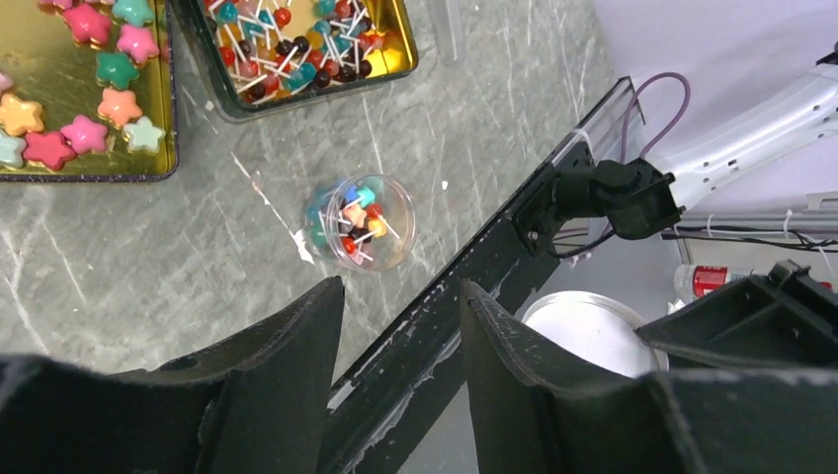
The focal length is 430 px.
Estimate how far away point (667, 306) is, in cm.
83.3
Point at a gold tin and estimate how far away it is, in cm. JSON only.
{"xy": [47, 63], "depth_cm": 26.4}
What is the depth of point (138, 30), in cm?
28.2
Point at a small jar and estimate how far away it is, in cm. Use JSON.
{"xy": [359, 209], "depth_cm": 38.5}
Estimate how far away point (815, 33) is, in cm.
53.1
